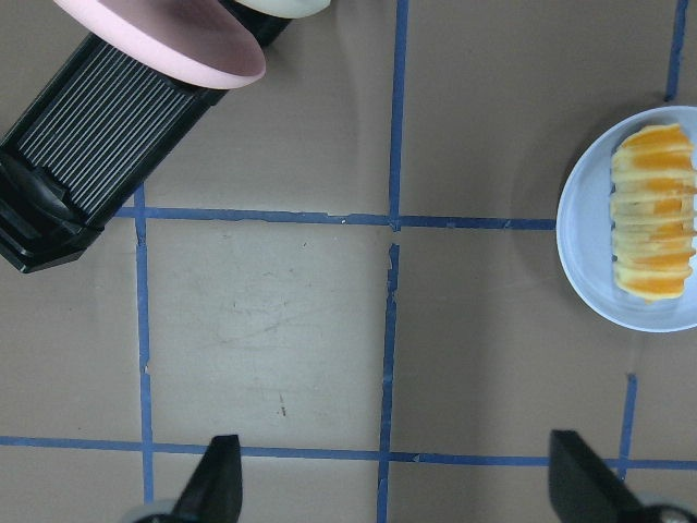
What's the camera's distance to the black ribbed rack at (99, 143)?
44.4 centimeters.
How far is the spot at pixel (632, 274) from the spot at pixel (647, 433)?
17.4 centimeters.
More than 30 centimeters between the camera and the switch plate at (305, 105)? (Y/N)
Switch plate not found.
Point to the pink plate, then give the depth in centimeters.
(164, 33), 31.1 centimeters
